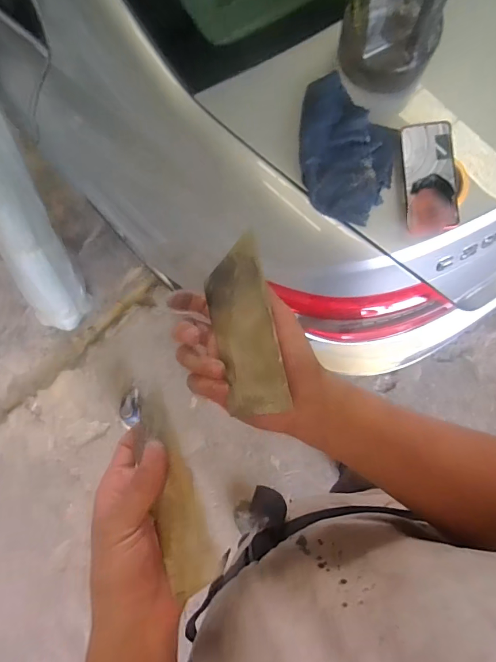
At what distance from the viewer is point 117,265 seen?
175.5 cm

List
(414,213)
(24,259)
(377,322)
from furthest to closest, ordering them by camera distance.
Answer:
(24,259) > (377,322) > (414,213)

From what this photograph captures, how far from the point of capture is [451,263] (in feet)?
2.143

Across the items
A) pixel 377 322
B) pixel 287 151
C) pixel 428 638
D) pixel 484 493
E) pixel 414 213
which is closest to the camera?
pixel 428 638

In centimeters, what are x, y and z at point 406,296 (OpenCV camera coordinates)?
(30.6, -6.6, 75.8)

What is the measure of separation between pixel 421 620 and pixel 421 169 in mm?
565

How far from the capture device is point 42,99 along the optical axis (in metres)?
0.908

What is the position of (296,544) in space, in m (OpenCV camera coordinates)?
(0.044, 0.195, 0.358)

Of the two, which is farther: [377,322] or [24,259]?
[24,259]

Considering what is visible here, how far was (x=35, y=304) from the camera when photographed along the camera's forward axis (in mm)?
1532

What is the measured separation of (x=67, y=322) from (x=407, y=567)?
1.577m

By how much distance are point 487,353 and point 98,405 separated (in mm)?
1522

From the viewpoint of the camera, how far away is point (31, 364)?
1.685m

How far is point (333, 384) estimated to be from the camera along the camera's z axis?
31.8 cm

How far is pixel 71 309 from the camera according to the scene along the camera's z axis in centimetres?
155.8

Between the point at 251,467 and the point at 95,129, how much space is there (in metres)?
1.192

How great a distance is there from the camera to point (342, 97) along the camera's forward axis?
23.94 inches

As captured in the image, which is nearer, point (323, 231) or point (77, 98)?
point (323, 231)

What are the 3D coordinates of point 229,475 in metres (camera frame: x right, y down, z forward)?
(-0.071, 0.547, 1.484)

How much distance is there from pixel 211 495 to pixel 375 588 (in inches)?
50.95

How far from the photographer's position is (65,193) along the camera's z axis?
177.7 centimetres

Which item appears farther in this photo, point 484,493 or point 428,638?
point 484,493

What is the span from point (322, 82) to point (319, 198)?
0.182 meters
